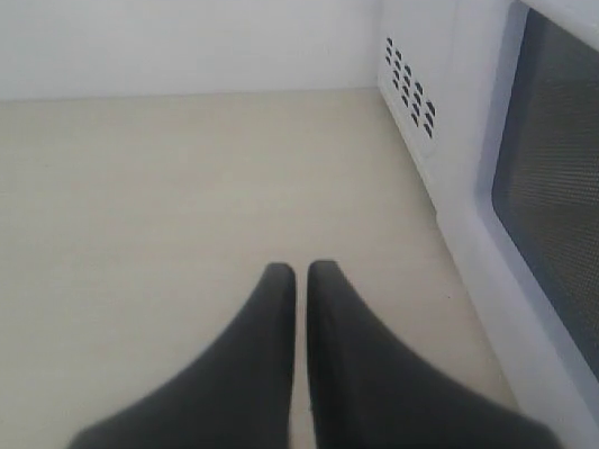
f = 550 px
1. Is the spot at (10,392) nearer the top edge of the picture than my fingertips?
No.
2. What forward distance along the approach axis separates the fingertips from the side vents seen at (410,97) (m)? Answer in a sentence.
In the gripper's forward direction, the gap from the tips to the side vents seen at (410,97) measures 0.370m.
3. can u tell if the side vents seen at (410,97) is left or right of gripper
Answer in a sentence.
Relative to the end effector, the side vents seen at (410,97) falls on the right.
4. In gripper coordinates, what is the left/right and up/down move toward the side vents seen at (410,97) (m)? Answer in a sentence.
The sideways and vertical offset from the gripper's axis to the side vents seen at (410,97) is 0.092m to the right and 0.034m down.
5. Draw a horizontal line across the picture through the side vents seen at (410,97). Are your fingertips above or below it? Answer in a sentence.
The fingertips appear below the side vents seen at (410,97) in the picture.
